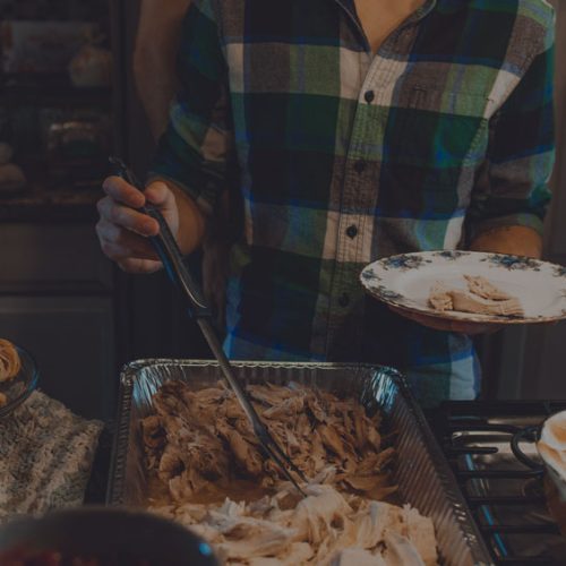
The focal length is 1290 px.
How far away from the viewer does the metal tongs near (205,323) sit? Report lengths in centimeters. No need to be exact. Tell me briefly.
Seen from the camera, the metal tongs near (205,323) lies at a depth of 107 centimeters.
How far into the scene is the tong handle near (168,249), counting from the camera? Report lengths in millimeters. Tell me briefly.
The camera is separated from the tong handle near (168,249) by 1113 millimeters.
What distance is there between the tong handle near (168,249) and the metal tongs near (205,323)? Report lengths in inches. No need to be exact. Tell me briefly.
Straight-line distance, the tong handle near (168,249) to the metal tongs near (205,323): 3 inches.
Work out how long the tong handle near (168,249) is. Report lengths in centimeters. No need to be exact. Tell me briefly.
Physically, the tong handle near (168,249) is about 16 centimeters in length.
